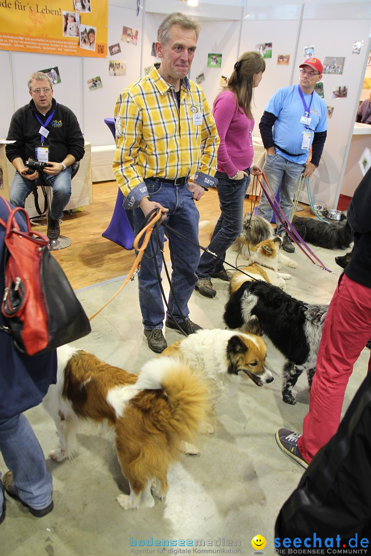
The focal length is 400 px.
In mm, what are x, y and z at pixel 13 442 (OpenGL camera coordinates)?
(-613, -589, -1431)

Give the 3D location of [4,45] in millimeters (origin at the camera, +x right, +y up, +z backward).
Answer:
(-2158, 2780, -4789)

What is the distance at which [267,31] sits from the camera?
19.4 feet

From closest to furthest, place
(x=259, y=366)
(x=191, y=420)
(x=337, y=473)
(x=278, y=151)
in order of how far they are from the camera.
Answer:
(x=337, y=473) → (x=191, y=420) → (x=259, y=366) → (x=278, y=151)

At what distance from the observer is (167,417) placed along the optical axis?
1.46 metres

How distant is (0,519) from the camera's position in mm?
1564

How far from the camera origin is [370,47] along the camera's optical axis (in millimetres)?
5070

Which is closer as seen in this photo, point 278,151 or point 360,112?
point 278,151

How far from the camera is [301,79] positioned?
383 cm

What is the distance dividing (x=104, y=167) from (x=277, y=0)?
342 cm

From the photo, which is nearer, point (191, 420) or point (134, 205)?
point (191, 420)

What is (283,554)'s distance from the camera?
2.92 ft

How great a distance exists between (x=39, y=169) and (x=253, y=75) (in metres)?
2.13

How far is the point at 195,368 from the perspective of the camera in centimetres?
199

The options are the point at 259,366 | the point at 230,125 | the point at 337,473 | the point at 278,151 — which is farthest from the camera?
the point at 278,151

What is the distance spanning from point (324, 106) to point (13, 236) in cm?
387

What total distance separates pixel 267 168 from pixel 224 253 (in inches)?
47.4

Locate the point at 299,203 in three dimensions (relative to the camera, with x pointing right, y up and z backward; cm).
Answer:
(179, 118, -632)

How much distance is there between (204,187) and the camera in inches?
99.3

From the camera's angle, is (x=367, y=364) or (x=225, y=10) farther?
(x=225, y=10)

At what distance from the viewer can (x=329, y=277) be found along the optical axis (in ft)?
13.1

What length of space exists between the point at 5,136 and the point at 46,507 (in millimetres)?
4933

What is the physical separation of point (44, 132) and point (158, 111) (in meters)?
2.10
